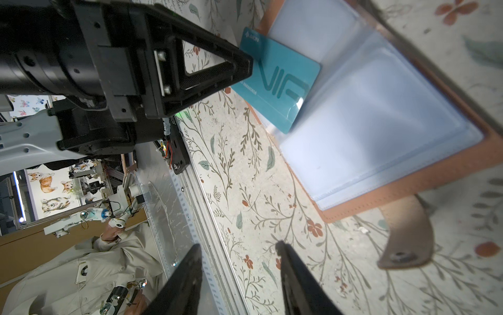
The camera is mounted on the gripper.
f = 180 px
Input: For the next grasp on the teal credit card located at [280, 82], shift left or shift right?
Output: Right, that's it.
Input: Up or down in the image to point at the teal credit card located at [280, 82]?
Output: Go up.
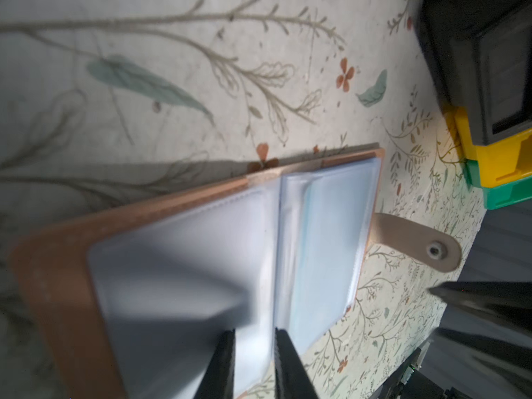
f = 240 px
Input: For the next grasp on the closing strap located at [425, 247], shift left or shift right?
Output: Right, that's it.
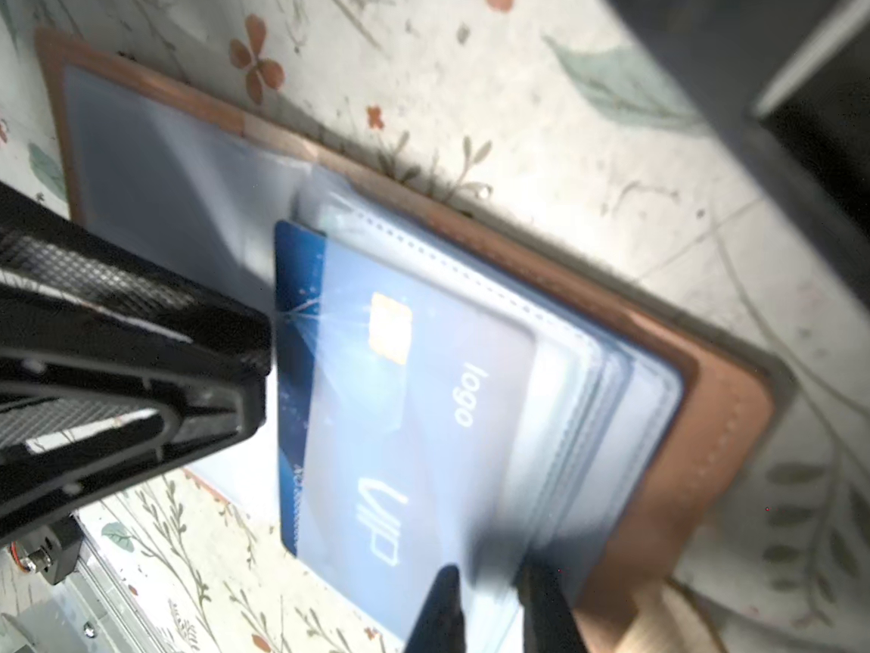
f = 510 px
Input: For the next grasp on the flat tan card holder located at [716, 430], shift left or shift right?
Output: Right, that's it.
